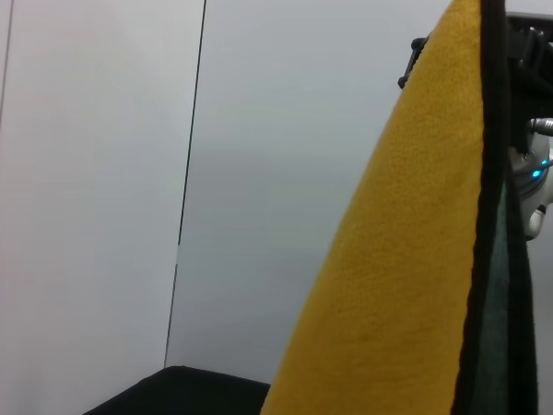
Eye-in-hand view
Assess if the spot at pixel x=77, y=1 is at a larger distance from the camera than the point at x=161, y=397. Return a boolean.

false

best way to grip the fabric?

Pinch it firmly by an edge

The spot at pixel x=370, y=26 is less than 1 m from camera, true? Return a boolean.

true

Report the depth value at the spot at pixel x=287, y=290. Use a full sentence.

The z-distance from the camera to the spot at pixel x=287, y=290 is 0.81 m.

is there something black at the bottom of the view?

Yes, there's a black surface along the bottom.

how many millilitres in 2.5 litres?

2500 ml

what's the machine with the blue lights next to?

It's next to the hanging cloth, on the cloth's right side.

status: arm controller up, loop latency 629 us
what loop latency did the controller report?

The controller reported a loop latency of 629 us.

